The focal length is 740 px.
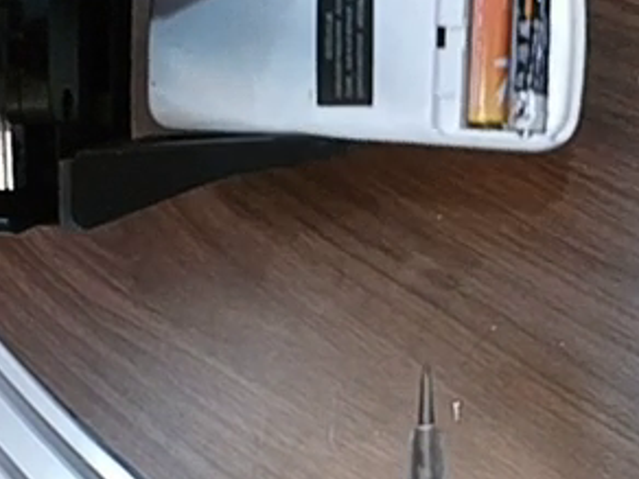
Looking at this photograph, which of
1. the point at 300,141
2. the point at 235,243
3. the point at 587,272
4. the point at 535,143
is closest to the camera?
the point at 535,143

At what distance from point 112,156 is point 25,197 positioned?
0.030m

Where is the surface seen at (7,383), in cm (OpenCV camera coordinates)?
(-14.3, 6.6, 31.6)

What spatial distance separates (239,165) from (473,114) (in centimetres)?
6.2

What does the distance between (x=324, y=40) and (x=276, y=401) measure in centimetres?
12.8

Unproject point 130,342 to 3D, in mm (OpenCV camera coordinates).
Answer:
(-76, 41, 289)

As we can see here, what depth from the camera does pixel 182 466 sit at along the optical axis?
0.270 metres

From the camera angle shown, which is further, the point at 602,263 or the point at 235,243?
the point at 235,243

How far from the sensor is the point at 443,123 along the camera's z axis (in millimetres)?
180

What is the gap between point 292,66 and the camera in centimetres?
19.6

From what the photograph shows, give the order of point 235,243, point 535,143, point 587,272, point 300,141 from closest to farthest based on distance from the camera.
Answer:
point 535,143, point 300,141, point 587,272, point 235,243

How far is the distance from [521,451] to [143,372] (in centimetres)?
14.7

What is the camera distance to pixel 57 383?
30.3cm

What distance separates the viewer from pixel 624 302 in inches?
8.32

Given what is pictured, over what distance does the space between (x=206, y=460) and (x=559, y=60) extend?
188mm

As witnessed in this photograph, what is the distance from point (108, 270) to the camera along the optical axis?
0.981ft

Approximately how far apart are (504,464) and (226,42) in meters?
0.152

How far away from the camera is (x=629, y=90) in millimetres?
220

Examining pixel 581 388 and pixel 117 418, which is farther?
pixel 117 418

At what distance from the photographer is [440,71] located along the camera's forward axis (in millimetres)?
177

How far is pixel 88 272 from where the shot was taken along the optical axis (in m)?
0.304

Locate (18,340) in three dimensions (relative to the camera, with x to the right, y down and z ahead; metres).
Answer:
(-0.137, 0.046, 0.318)
